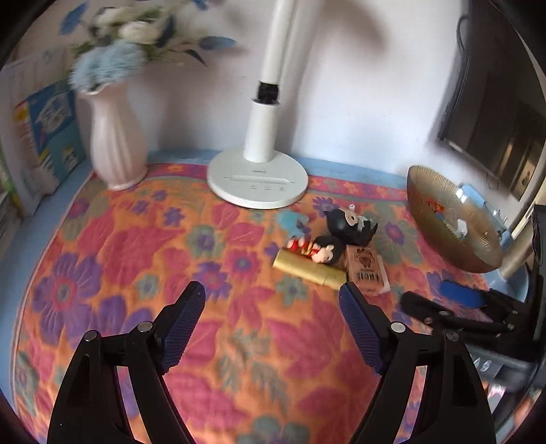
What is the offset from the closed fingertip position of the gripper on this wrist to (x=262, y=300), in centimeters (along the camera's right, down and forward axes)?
(-0.8, 3.3, 6.1)

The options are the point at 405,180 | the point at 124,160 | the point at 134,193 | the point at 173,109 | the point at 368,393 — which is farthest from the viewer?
the point at 405,180

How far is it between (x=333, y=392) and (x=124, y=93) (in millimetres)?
405

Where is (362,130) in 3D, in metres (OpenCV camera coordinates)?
(0.200, -0.212, 0.393)

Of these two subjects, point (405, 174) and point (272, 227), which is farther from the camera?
point (405, 174)

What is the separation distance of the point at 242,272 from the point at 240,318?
0.164 feet

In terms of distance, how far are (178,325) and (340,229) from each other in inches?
8.44

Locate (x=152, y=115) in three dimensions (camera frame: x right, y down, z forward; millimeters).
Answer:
(-231, -220, 321)

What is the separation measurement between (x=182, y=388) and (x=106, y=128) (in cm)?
30.8

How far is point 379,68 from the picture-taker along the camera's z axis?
0.929 ft

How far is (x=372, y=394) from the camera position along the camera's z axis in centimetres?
13.0

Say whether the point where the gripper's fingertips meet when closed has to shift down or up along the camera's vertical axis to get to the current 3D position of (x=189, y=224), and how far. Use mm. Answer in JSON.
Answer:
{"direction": "up", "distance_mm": 39}

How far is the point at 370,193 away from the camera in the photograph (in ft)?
1.162

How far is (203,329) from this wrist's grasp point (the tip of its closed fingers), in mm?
84

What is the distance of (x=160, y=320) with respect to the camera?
0.235 feet

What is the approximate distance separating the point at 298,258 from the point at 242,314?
0.084 meters

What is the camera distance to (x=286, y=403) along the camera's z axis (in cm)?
12.5

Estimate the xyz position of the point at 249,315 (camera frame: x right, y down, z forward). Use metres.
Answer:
(-0.019, 0.079, 0.178)

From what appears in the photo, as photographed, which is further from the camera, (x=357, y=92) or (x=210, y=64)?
(x=357, y=92)

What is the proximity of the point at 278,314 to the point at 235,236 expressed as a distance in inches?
4.01

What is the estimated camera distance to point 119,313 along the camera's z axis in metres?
0.147

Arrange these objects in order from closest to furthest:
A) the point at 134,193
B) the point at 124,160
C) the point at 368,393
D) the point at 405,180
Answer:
the point at 368,393
the point at 124,160
the point at 134,193
the point at 405,180

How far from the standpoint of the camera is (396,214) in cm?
33.0

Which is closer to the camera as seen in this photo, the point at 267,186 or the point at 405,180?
the point at 267,186

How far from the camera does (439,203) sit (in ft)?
1.231

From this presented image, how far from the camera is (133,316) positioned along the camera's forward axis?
5.91 inches

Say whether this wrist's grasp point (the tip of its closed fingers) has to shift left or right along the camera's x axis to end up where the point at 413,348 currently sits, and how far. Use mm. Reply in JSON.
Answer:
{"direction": "right", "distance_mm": 52}
